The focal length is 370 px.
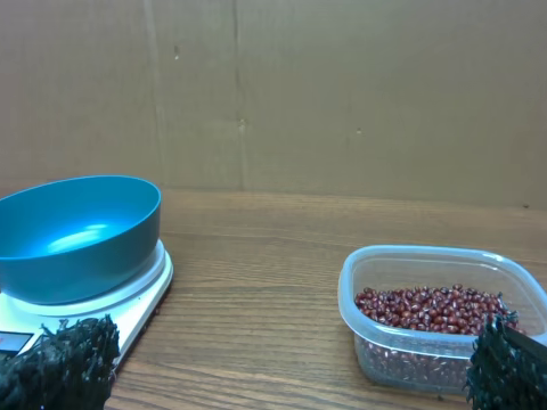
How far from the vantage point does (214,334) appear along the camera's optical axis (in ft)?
1.146

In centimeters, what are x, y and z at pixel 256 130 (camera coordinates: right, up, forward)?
(-2.6, 12.2, 61.0)

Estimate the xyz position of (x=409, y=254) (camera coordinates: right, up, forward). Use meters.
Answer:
(0.125, -0.046, 0.332)

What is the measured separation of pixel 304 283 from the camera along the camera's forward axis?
0.413m

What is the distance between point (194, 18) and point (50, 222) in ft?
1.149

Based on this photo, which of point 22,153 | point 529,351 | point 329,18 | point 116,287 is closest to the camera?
point 529,351

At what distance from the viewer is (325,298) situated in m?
0.387

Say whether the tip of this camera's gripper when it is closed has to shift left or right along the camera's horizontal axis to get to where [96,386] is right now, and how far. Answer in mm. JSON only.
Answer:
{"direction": "left", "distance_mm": 47}

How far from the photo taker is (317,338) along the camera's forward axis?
1.110ft

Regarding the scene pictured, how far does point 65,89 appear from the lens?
645 millimetres

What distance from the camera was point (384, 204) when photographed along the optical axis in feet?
1.941

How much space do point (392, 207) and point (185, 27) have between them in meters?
0.422

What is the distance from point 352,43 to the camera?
0.528 meters

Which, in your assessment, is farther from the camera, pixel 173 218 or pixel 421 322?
pixel 173 218

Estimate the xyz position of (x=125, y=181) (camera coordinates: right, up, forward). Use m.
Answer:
(-0.165, 0.026, 0.428)

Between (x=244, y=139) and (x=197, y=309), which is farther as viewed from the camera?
(x=244, y=139)

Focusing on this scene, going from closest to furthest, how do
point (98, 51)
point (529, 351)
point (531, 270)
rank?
point (529, 351) < point (531, 270) < point (98, 51)

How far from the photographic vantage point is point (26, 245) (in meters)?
0.399

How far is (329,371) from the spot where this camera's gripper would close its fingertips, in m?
0.239

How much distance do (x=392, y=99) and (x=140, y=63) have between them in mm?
400

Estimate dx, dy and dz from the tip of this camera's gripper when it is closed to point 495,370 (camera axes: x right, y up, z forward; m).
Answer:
(0.046, -0.005, -0.012)

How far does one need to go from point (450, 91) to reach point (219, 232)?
0.394 meters

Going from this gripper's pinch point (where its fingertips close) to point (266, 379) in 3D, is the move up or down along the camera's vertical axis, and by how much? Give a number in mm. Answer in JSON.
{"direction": "down", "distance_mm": 108}

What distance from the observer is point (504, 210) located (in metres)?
0.559

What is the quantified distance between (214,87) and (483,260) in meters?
0.459

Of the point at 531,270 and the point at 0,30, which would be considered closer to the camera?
the point at 531,270

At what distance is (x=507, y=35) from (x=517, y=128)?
0.133 m
